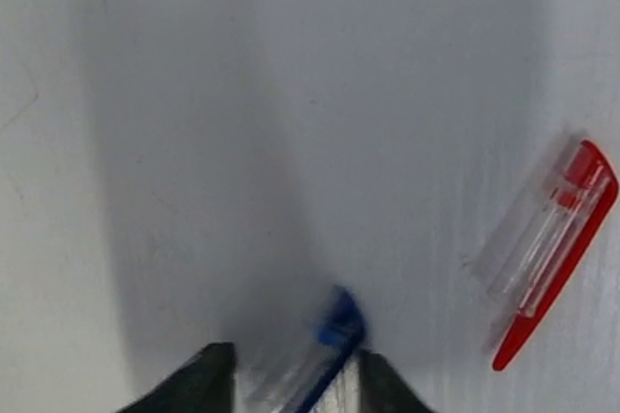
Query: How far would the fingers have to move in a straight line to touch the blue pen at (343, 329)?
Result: about 1.4 centimeters
